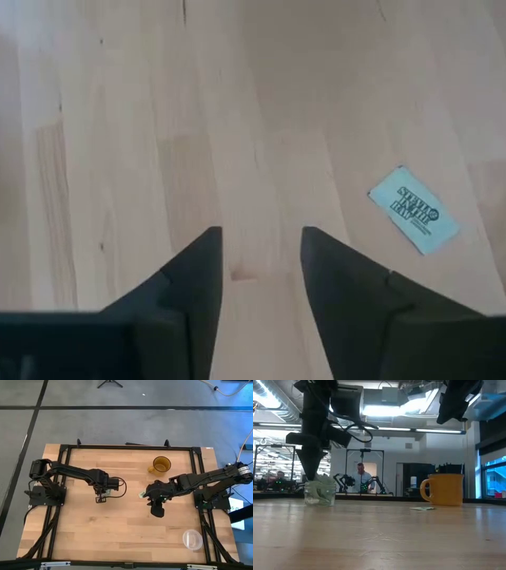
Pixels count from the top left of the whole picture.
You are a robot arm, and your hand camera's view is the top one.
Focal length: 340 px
Report the longest visible dimension of the flat packet at 413,209. I need it in cm. Roughly is fine. Spell it out. Six centimetres
Edge to edge, how wide is the flat packet at 413,209 (cm)? Roughly is fine. Spell it out. Four centimetres
